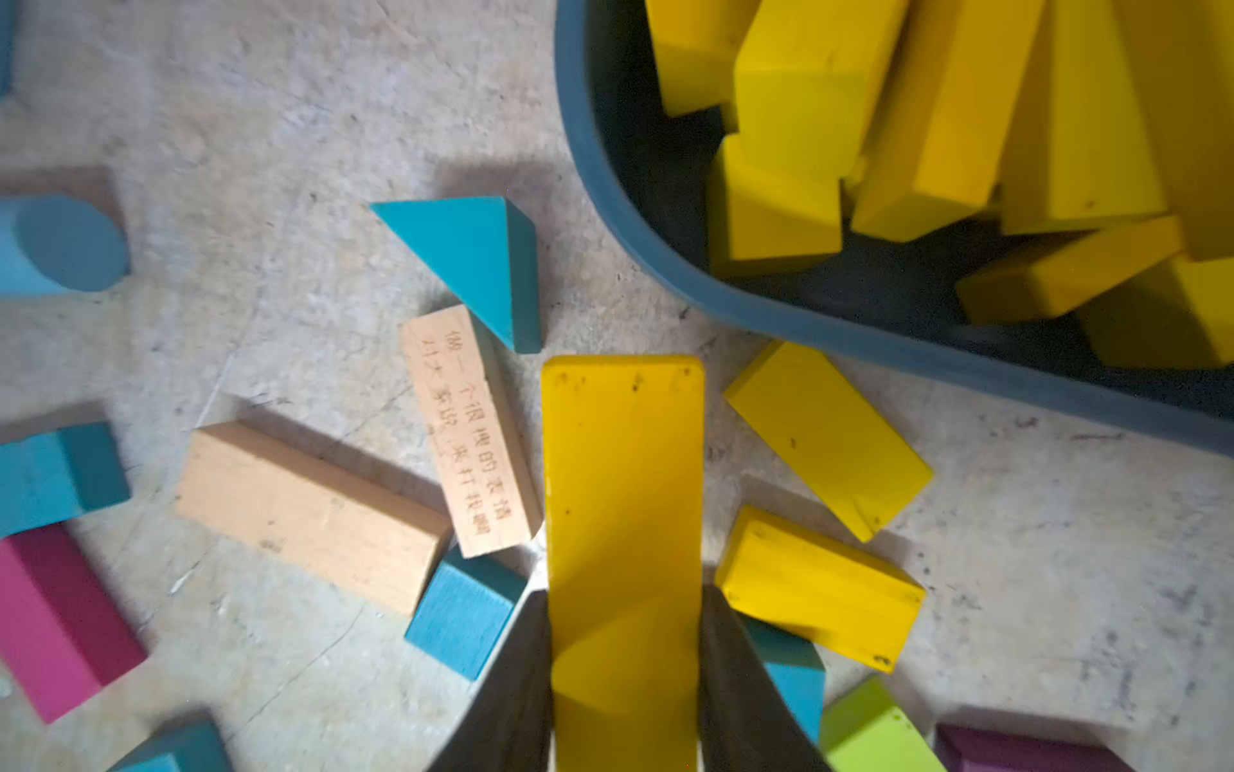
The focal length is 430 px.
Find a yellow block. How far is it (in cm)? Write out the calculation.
Location: (623, 406)
Opposite edges: (547, 564), (700, 564)
Size in pixels = 700 - 547 = 153 px
Actual size ~ 2.8 cm
Distance from the camera = focal length * actual size / size in pixels = 430 * 2.8 / 153 = 7.9 cm
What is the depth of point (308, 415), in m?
0.157
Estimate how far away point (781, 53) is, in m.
0.084
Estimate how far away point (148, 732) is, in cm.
16.9
